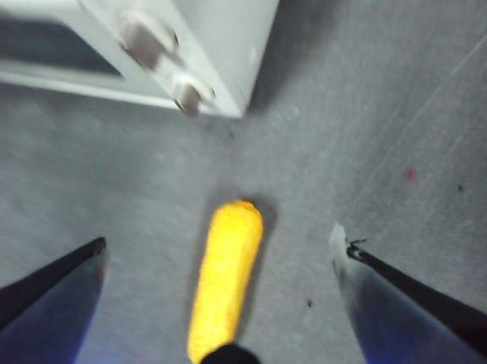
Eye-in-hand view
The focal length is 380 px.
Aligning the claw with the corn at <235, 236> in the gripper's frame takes 1 centimetre right and 8 centimetres down.
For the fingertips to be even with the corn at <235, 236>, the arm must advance 15 centimetres.
